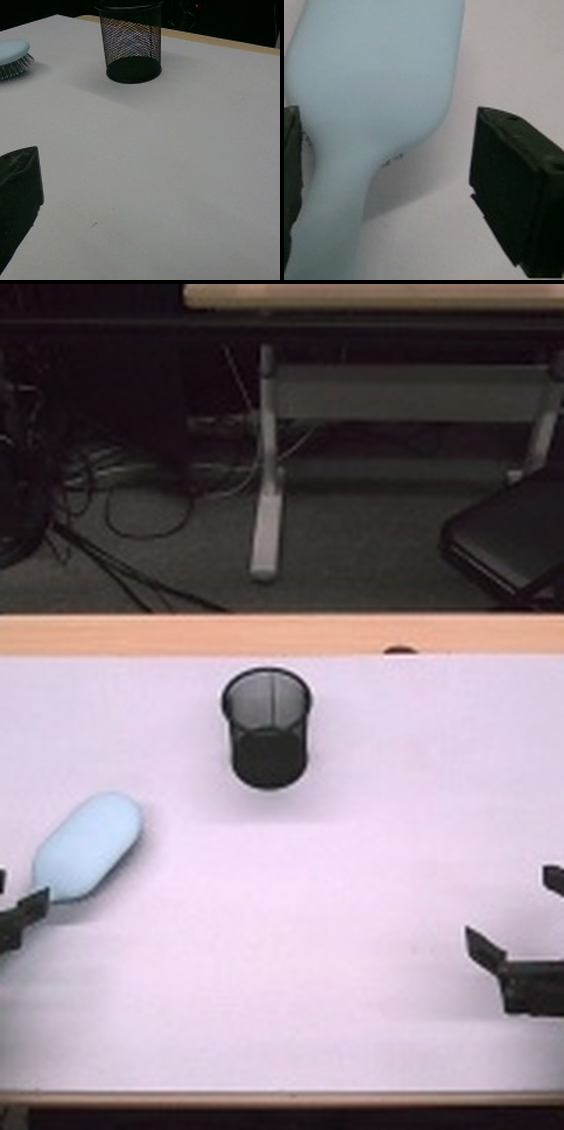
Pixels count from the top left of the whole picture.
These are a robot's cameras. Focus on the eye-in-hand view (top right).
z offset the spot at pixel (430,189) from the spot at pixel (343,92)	3.2 cm
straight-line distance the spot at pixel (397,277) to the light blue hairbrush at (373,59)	8.7 cm
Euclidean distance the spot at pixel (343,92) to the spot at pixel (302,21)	3.9 cm
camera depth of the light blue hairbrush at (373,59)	15.2 cm
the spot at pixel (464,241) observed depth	16.8 cm
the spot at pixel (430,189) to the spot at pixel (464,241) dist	2.7 cm
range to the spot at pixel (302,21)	15.4 cm
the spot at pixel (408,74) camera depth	15.5 cm
